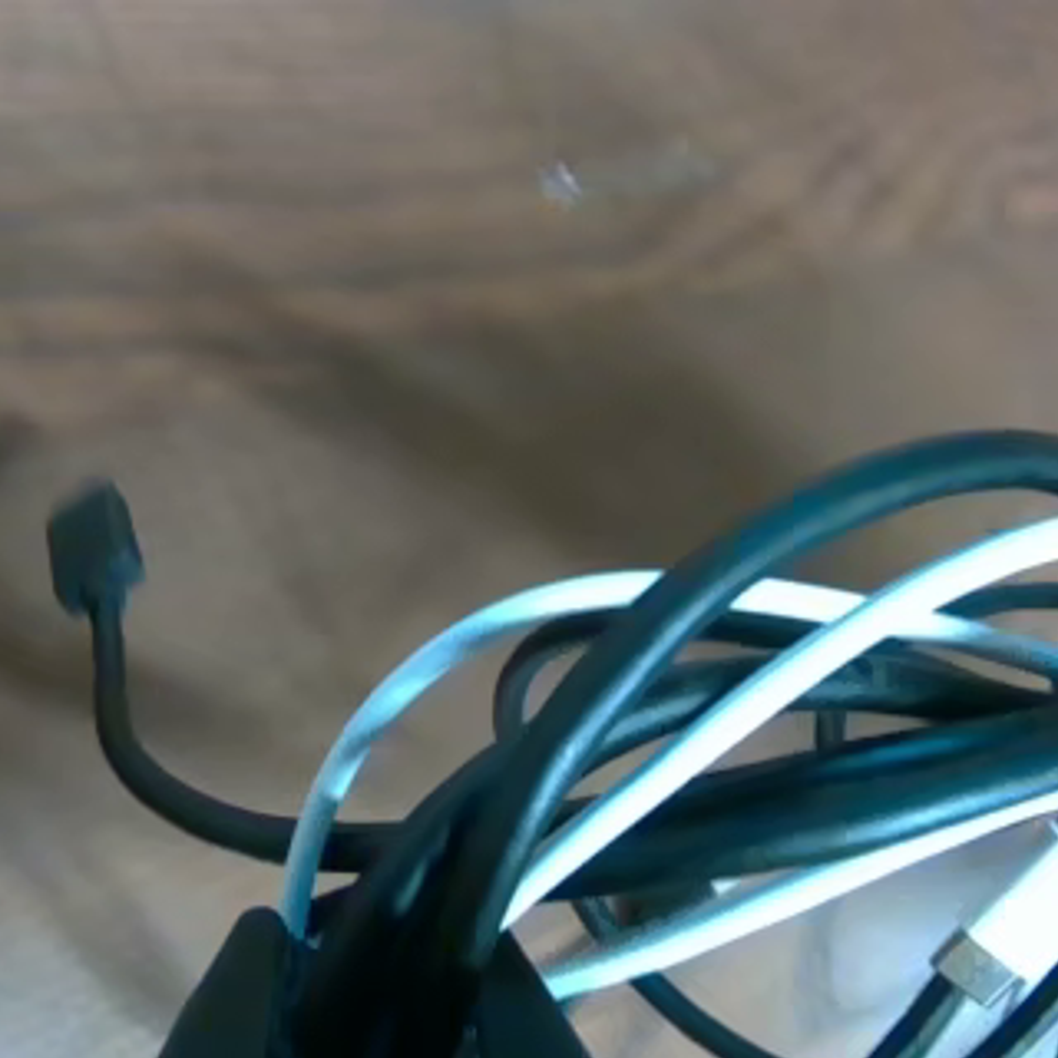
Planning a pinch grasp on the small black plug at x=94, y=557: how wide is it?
0.7 inches.

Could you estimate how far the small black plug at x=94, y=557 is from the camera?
9.1 inches.

